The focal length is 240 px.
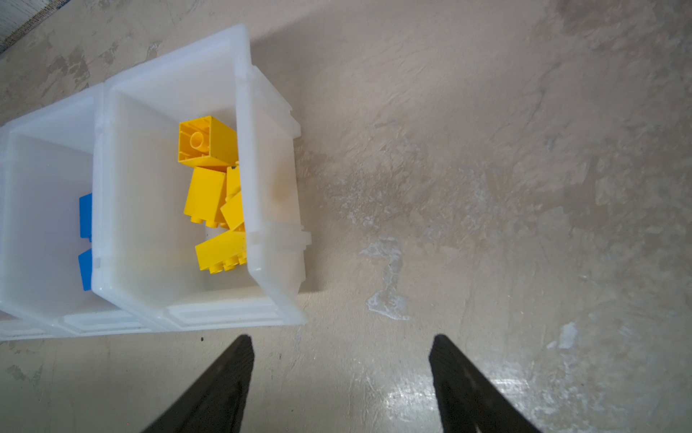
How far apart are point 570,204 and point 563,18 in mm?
124

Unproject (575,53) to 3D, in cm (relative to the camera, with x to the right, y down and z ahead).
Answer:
(16.1, -10.3, 16.8)

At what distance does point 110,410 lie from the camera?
0.252m

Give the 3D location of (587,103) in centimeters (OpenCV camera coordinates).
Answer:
(16.5, -6.9, 16.3)

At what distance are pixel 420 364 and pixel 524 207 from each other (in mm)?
126

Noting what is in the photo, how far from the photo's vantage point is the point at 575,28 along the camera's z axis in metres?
0.170

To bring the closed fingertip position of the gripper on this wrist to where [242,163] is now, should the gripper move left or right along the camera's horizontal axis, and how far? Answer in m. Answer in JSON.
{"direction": "left", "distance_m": 0.056}

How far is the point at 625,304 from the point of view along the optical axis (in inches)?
5.82

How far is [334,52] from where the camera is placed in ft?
0.717

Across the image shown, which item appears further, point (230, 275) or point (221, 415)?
point (230, 275)

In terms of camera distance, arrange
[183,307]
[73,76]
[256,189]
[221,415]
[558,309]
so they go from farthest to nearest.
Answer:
[73,76] > [183,307] > [558,309] > [256,189] > [221,415]

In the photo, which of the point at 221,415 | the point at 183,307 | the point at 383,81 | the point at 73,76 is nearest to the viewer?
the point at 221,415

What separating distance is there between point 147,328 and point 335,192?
192 millimetres

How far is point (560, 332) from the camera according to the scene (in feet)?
0.510

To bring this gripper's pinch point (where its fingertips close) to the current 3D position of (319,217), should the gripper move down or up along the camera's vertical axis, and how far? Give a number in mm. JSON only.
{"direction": "up", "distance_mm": 47}

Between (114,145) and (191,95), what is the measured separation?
0.205ft

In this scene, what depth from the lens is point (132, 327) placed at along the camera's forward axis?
0.679 ft

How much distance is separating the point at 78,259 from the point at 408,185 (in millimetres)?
316

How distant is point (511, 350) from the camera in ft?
0.530

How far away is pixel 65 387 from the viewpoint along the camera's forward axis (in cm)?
27.3

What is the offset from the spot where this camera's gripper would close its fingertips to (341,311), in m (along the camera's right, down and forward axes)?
(0.000, 0.023, 0.101)

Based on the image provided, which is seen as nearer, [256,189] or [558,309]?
[256,189]

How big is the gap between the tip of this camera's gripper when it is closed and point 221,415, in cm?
4.2

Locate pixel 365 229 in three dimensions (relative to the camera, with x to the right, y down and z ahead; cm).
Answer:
(1.9, 1.2, 19.6)

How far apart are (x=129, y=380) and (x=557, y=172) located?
417mm

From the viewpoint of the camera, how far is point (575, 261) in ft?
0.514

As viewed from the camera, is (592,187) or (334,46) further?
(334,46)
